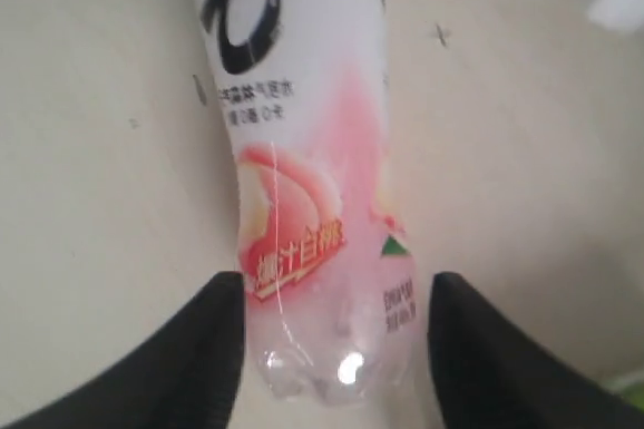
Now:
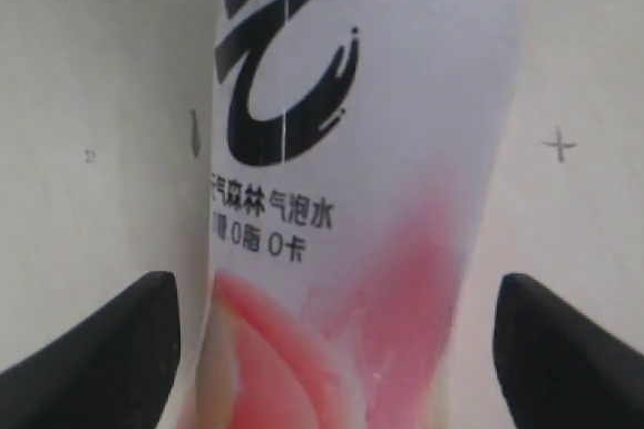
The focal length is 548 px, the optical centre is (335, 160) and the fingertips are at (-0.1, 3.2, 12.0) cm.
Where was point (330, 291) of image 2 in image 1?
[302, 130]
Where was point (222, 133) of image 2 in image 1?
[218, 62]
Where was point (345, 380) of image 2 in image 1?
[324, 178]
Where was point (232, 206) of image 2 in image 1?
[236, 102]
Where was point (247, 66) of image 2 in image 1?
[221, 17]
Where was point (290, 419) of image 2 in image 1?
[299, 208]
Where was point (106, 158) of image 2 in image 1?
[145, 121]
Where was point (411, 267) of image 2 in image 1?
[344, 107]
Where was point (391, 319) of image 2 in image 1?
[340, 139]
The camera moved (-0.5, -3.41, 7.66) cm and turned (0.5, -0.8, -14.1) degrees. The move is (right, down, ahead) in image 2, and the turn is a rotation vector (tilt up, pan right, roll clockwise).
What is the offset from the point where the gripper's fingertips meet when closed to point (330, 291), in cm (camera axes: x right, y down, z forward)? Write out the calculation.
Match in image 1: (302, 130)
Lens distortion: small
With the camera's turn undone = (302, 130) rotated by (-0.5, 0.8, 14.1) degrees = (317, 129)
Parallax in y = 129 - 291 = -162 px
Pixels from centre = 129 - 160 = -31 px
Depth = (focal length * move down - pixels from centre * move ahead) / parallax = (548 * (-3.41) - (-31) * 7.66) / (-162) = (-1868.68 - (-237.46)) / (-162) = -1631.22 / (-162) = 10.1 cm
Right of the camera = (x - centre x) * depth / focal length = (330 - 335) * 10.1 / 548 = -0.1 cm
Down from the camera = (y - centre y) * depth / focal length = (291 - 160) * 10.1 / 548 = 2.4 cm
Offset = (right, down, depth) - fingertips = (-0.1, 2.4, 10.1) - (-0.1, 3.2, 12.0) = (0.0, -0.8, -1.9) cm
Between the fingers? maybe
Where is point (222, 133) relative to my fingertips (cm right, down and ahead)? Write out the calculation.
Match in image 1: (218, 62)
Lens distortion: small
With the camera's turn undone = (218, 62) rotated by (-0.5, 0.8, 14.1) degrees = (253, 43)
Parallax in y = 43 - 133 = -90 px
Pixels from centre = 43 - 160 = -117 px
Depth = (focal length * move down - pixels from centre * move ahead) / parallax = (548 * (-3.41) - (-117) * 7.66) / (-90) = (-1868.68 - (-896.22)) / (-90) = -972.46 / (-90) = 10.8 cm
Right of the camera = (x - centre x) * depth / focal length = (222 - 335) * 10.8 / 548 = -2.2 cm
Down from the camera = (y - centre y) * depth / focal length = (133 - 160) * 10.8 / 548 = -0.5 cm
Offset = (right, down, depth) - fingertips = (-2.2, -0.5, 10.8) - (-0.1, 3.2, 12.0) = (-2.1, -3.7, -1.2) cm
Between the fingers? no
